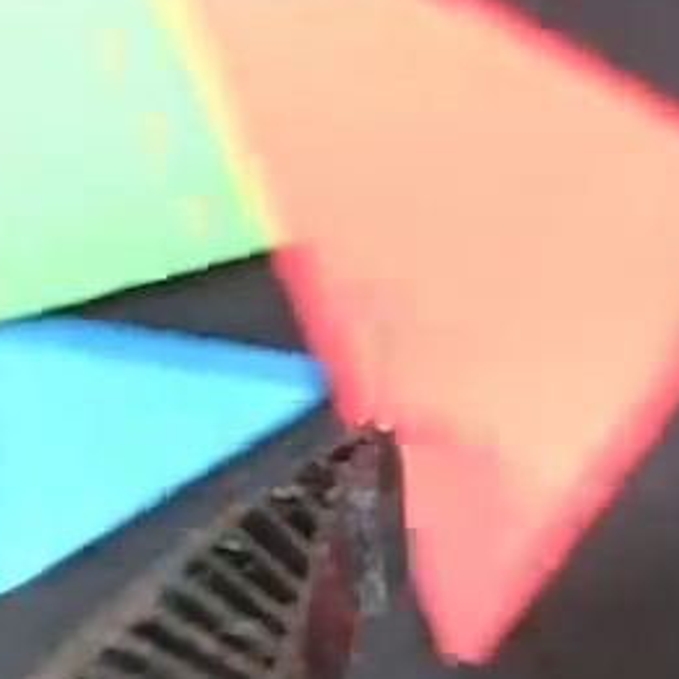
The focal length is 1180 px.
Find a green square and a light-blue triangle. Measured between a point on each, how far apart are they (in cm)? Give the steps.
Green square: pixel (19, 97), depth ≈ 11.7 cm
Light-blue triangle: pixel (97, 438), depth ≈ 13.3 cm
Gap across the image ≈ 3.5 cm
Depth gap = 13.3 − 11.7 = 1.6 cm
Straight-line distance = √(gap across the image² + depth gap²) = √(3.5² + 1.6²) = 3.8 cm
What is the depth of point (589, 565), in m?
0.15
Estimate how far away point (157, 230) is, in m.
0.12
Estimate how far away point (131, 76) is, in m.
0.12
